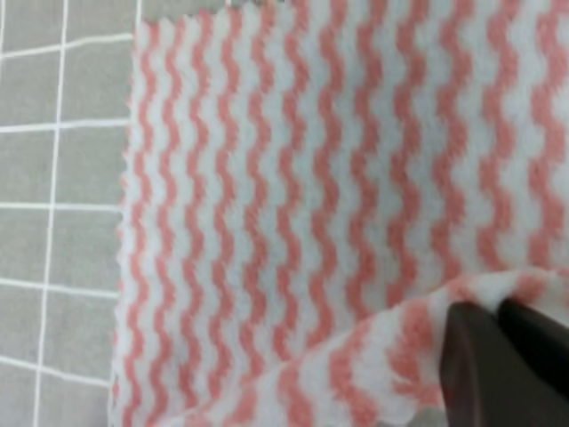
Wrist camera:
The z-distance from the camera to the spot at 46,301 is 25.8 cm.
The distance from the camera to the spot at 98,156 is 24.8 cm.
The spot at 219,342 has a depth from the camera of 20.8 cm.
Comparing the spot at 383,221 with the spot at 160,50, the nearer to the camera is the spot at 383,221.
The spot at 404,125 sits 18.2 cm from the camera.
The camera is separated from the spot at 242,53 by 21.2 cm.
